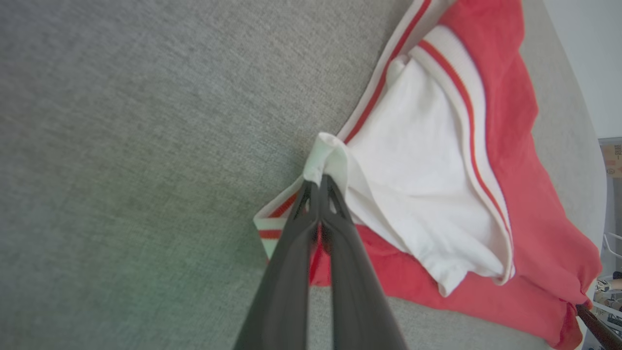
Question: Which of the two, pixel [237, 305] or pixel [434, 320], is further from the camera?
Answer: Pixel [434, 320]

Question: Which of the two, pixel [106, 203] or pixel [546, 242], is further from the camera?
Answer: Pixel [546, 242]

Question: Which of the two, pixel [494, 322] or pixel [361, 272], is further from the camera?
Answer: Pixel [494, 322]

Question: Estimate depth: pixel [338, 225]. [m] Round it.
Answer: 0.08m

Question: Using depth, how far is pixel [338, 225] from pixel [106, 203], in m? Round it.
Answer: 0.08m

Question: Let me check the distance from pixel [361, 272] to pixel [237, 305]. [m] Round it.
Answer: 0.07m

Question: How far is pixel [546, 242] to pixel [434, 320], in m? Round it.
Answer: 0.13m

